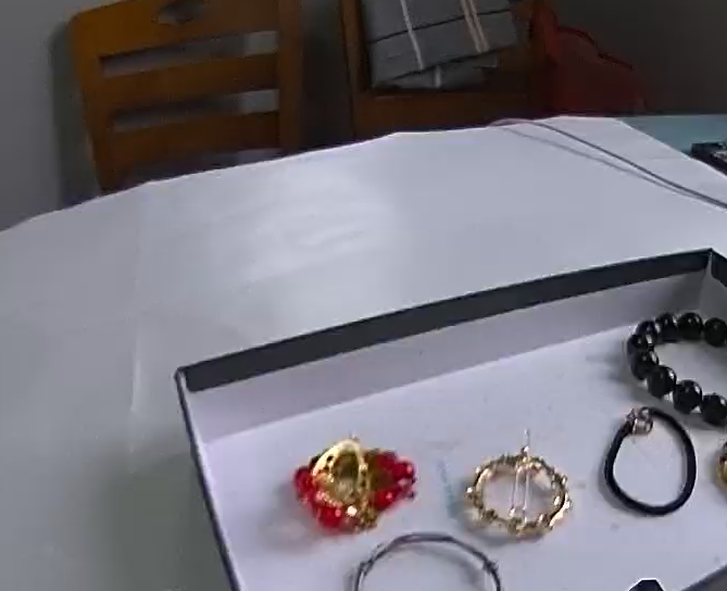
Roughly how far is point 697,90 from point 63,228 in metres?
1.156

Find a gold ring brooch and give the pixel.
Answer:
(518,498)

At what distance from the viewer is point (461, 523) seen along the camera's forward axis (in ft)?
0.773

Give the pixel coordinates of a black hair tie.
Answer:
[649, 462]

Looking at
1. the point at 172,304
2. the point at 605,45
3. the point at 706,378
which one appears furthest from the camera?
the point at 605,45

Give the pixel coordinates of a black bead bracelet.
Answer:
(706,369)

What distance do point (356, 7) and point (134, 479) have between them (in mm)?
1073

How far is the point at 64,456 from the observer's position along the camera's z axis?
28.1 centimetres

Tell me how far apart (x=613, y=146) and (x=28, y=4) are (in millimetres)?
1024

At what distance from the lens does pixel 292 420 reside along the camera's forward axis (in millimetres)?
290

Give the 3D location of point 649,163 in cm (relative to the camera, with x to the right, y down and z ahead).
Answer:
(26.4, -13.4, 58.5)

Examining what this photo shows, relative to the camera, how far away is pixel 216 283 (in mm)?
409

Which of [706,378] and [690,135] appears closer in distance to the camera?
[706,378]

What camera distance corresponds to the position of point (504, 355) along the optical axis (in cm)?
32.2

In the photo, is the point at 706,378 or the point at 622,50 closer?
the point at 706,378

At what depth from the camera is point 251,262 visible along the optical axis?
43.2 centimetres

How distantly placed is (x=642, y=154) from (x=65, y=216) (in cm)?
52.8

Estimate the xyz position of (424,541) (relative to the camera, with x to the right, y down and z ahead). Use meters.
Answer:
(0.021, 0.088, 0.227)

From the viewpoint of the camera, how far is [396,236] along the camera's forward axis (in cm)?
45.2

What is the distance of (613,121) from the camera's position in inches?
27.62
